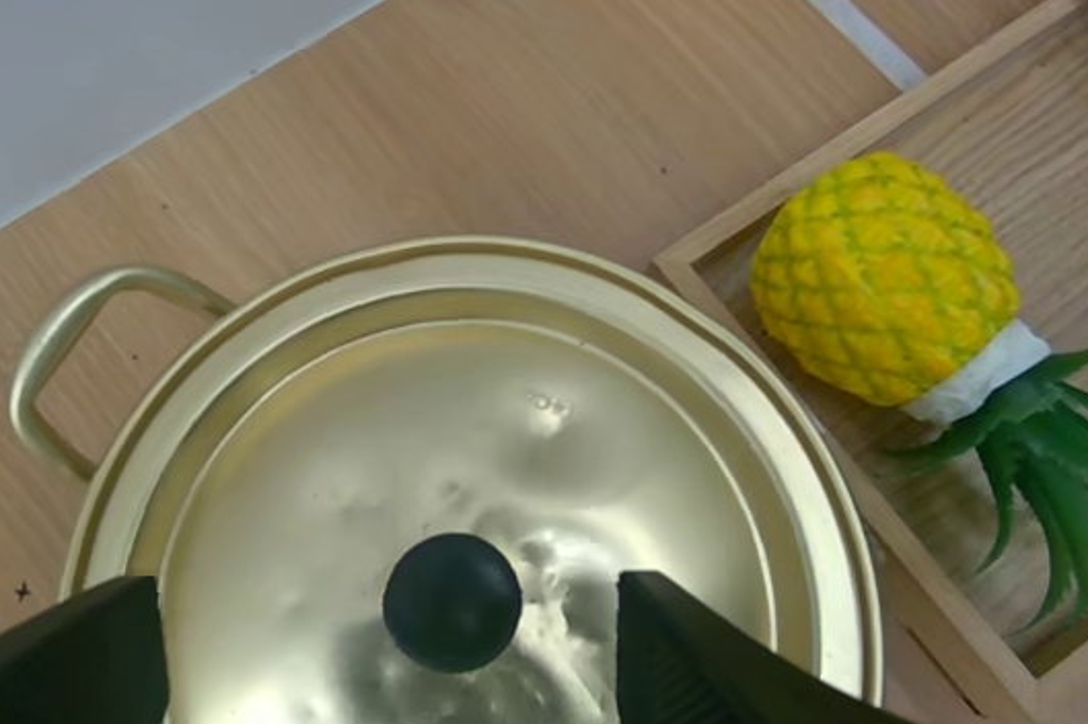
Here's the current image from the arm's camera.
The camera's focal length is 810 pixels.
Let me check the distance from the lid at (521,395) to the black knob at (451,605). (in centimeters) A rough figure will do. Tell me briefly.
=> Just about 6 centimetres.
